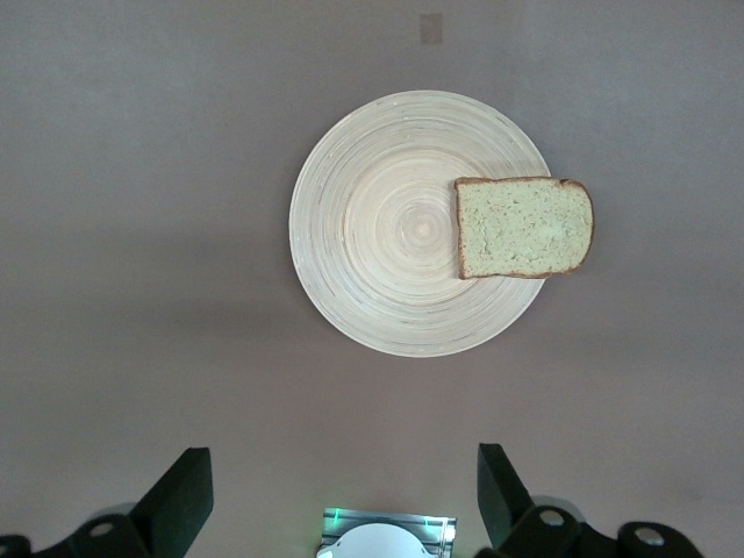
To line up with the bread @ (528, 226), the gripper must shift right.
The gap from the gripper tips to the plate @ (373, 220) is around 39.6 cm.
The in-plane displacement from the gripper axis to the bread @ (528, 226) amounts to 17.6 cm to the right and 9.6 cm up.
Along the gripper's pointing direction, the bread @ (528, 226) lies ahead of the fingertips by 33.5 cm.
